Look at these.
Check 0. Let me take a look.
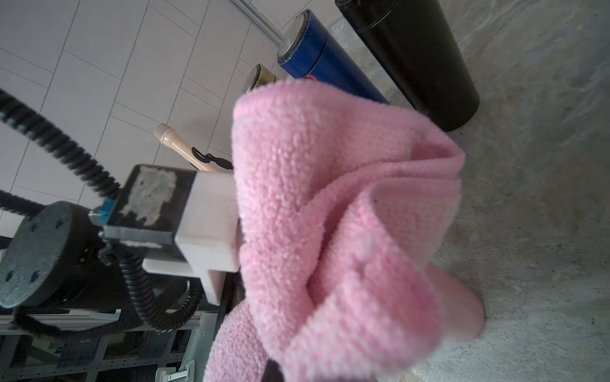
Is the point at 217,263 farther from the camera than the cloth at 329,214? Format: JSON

{"value": true}

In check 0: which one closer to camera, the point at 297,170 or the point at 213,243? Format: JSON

{"value": "point at 297,170"}

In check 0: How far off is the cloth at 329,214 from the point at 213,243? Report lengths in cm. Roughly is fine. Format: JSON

{"value_cm": 5}

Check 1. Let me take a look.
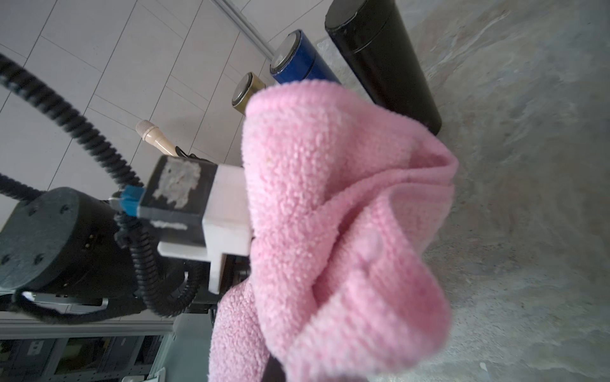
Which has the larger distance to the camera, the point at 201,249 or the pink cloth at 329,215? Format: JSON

{"value": "point at 201,249"}

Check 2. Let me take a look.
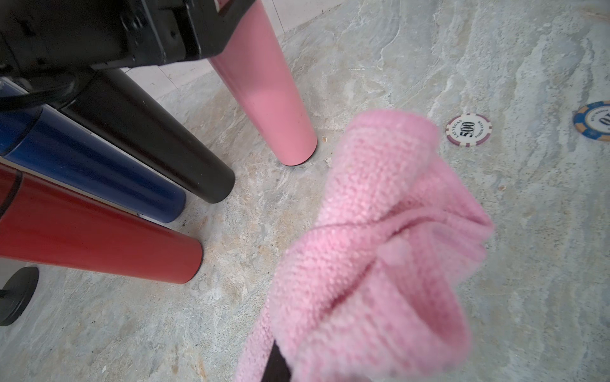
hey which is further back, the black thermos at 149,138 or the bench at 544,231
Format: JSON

{"value": "black thermos"}

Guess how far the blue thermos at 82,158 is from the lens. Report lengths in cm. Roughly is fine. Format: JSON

{"value_cm": 26}

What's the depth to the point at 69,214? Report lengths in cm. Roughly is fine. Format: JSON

{"value_cm": 19}

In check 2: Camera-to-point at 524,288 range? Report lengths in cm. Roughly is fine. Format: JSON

{"value_cm": 17}

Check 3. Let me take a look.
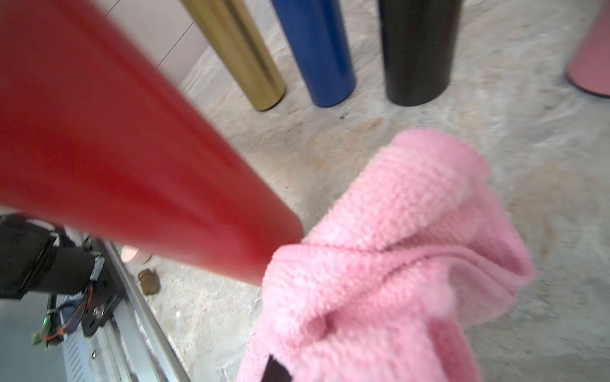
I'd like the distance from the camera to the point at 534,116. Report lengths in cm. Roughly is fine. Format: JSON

{"value_cm": 18}

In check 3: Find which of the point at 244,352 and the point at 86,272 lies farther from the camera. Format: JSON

{"value": "point at 86,272"}

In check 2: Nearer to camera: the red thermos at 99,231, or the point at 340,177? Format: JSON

{"value": "point at 340,177"}

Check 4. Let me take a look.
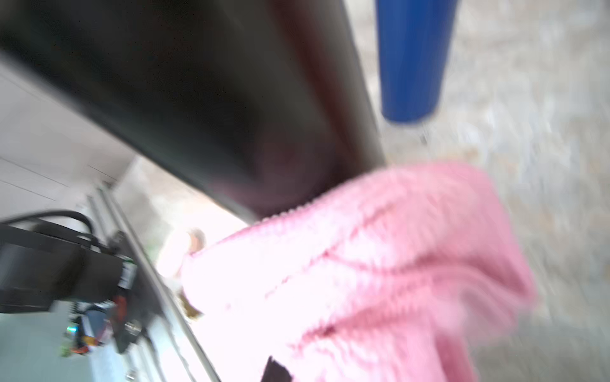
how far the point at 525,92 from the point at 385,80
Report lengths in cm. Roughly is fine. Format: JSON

{"value_cm": 15}

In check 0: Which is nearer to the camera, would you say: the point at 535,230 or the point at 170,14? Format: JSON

{"value": "point at 535,230"}

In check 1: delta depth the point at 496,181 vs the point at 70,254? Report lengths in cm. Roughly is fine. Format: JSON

{"value_cm": 14}

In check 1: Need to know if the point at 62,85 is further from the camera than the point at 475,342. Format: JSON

{"value": true}

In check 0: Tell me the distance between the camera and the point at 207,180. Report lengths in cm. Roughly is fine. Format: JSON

{"value_cm": 9}

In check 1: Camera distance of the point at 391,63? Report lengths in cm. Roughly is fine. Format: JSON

{"value_cm": 24}

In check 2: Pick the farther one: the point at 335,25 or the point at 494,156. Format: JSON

{"value": "point at 335,25"}

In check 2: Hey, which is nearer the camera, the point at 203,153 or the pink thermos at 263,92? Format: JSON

{"value": "pink thermos at 263,92"}

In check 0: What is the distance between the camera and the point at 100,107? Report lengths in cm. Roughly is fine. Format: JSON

{"value_cm": 58}

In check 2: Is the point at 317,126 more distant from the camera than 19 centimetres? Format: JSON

{"value": true}

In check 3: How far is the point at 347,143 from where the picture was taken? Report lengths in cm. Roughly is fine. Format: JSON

{"value_cm": 26}

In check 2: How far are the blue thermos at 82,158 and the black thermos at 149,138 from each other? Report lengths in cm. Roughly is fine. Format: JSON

{"value_cm": 10}

